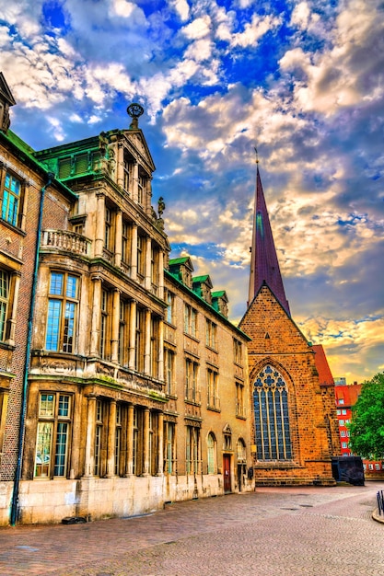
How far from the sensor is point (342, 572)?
29.6 ft

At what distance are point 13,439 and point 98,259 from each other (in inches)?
274

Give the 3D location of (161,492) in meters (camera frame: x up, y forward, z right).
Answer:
(-8.82, 22.58, -1.31)

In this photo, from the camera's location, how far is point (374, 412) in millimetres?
53594

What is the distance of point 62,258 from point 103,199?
11.1ft

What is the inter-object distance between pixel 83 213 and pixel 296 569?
15402mm

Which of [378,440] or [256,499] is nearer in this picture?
[256,499]

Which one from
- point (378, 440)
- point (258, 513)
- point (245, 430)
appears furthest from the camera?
point (378, 440)

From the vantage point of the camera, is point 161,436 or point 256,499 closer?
point 161,436

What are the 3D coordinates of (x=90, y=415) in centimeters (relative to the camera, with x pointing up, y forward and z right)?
(-440, 1811, -350)

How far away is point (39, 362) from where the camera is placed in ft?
57.9

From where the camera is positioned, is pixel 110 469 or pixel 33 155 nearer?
pixel 110 469

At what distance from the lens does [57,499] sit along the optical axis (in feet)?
54.3

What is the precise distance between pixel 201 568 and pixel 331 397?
56.5 metres

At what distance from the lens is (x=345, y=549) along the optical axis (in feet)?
38.2

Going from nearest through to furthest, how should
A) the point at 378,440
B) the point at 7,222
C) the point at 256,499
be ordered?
the point at 7,222 < the point at 256,499 < the point at 378,440

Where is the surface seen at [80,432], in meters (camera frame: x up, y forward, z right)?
(-4.92, 17.89, -3.80)

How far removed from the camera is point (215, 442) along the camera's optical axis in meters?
33.5

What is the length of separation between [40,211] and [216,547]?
42.3 feet

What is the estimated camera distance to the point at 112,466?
1916 cm

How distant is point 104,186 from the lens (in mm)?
20984

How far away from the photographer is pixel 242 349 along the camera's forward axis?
42156 millimetres

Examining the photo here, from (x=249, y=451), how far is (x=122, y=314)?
869 inches
